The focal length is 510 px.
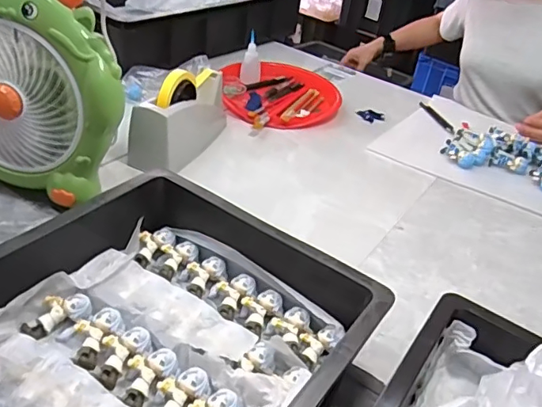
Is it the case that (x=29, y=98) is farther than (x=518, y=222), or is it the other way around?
(x=518, y=222)

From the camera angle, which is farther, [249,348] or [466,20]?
[466,20]

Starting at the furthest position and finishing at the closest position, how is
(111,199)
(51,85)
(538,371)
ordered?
(51,85)
(111,199)
(538,371)

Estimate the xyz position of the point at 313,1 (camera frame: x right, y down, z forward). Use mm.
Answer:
(218, -1034, 2606)

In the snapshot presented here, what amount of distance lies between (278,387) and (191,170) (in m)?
0.396

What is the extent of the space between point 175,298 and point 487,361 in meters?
0.301

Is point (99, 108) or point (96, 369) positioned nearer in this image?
point (96, 369)

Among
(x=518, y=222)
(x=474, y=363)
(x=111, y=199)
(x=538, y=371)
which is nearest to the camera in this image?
(x=538, y=371)

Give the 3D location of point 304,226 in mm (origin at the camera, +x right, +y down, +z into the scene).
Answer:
(45, 31, 687)

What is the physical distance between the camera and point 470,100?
1.253m

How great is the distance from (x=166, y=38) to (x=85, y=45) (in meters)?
0.494

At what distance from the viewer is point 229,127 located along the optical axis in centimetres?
88.3

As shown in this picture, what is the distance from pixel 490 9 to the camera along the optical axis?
46.25 inches

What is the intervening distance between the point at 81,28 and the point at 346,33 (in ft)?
6.898

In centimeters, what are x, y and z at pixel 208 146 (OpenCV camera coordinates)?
(-10.0, -9.2, 81.8)

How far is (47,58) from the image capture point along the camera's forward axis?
0.571 meters

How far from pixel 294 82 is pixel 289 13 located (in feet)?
1.106

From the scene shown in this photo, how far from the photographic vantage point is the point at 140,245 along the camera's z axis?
1.879 ft

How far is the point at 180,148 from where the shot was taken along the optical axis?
74.5 cm

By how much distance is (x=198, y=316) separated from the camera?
0.492m

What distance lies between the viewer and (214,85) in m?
0.825

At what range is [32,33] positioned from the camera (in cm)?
55.9

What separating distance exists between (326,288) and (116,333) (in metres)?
0.222
